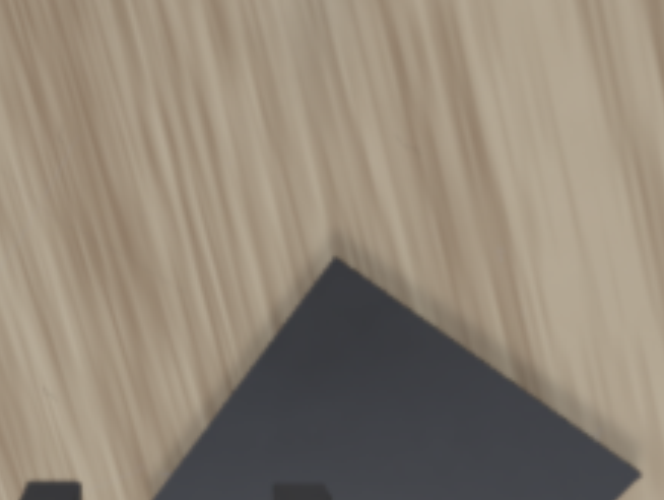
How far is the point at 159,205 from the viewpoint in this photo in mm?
174

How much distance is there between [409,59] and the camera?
0.168 metres

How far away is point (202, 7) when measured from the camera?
0.169m

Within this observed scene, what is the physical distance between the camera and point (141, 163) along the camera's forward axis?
0.568 feet

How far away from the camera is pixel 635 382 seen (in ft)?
0.564

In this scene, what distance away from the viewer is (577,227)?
0.170 m

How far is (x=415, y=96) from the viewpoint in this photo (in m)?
0.169

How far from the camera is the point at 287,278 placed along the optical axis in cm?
17.4

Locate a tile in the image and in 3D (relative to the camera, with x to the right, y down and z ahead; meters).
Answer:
(397, 461), at (0.015, 0.050, 0.173)
